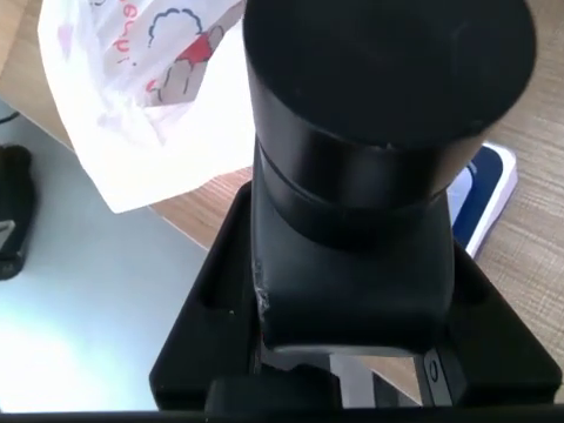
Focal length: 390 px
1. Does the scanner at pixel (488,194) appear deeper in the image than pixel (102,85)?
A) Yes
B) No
B) No
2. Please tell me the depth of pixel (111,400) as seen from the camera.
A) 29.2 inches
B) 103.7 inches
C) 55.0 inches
C) 55.0 inches
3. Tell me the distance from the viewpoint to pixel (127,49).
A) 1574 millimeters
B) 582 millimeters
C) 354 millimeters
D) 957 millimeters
C) 354 millimeters
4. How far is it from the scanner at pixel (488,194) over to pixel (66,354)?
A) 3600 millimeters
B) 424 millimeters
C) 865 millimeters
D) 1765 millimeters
D) 1765 millimeters
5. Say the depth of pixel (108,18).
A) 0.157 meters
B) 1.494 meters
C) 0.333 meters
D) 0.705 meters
C) 0.333 meters
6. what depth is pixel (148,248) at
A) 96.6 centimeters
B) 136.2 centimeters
B) 136.2 centimeters
